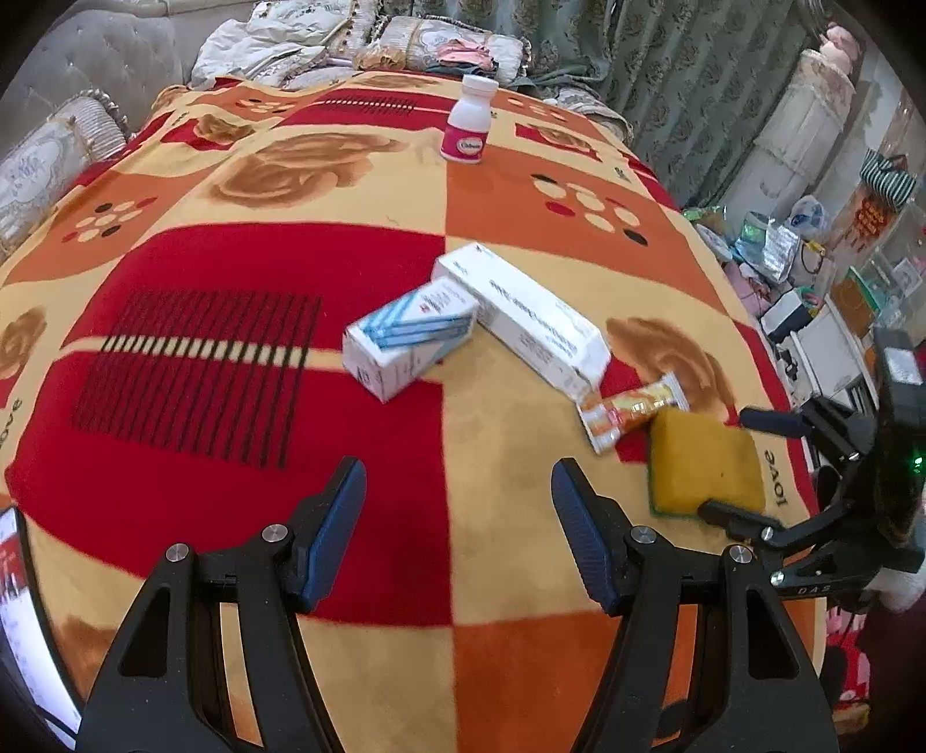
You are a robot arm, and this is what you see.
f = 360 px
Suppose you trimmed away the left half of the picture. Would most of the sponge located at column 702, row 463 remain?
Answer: yes
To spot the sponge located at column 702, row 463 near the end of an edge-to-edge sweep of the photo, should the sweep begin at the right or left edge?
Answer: left
